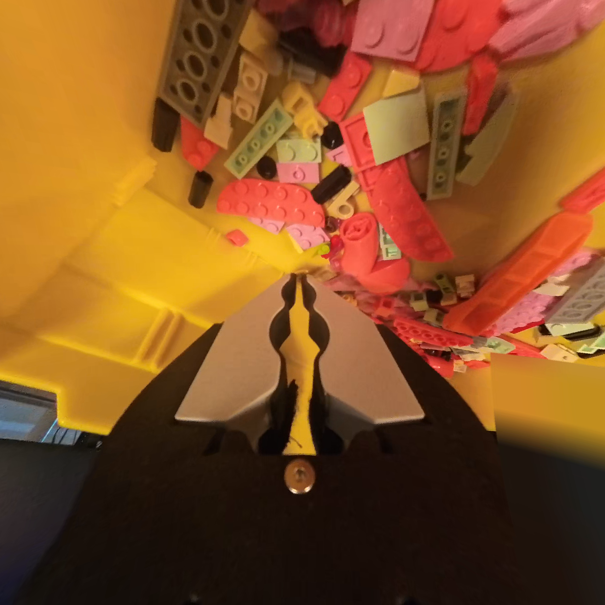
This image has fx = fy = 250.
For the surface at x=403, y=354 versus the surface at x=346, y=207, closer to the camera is the surface at x=403, y=354.
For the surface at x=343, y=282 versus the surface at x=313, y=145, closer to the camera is the surface at x=313, y=145.
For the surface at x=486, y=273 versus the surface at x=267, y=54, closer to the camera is the surface at x=267, y=54.
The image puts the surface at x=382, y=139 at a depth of 3.1 inches.
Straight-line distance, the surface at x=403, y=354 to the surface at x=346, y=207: 2.4 inches.
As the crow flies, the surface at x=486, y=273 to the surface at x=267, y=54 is 4.9 inches.
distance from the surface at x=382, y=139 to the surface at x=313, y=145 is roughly 0.9 inches
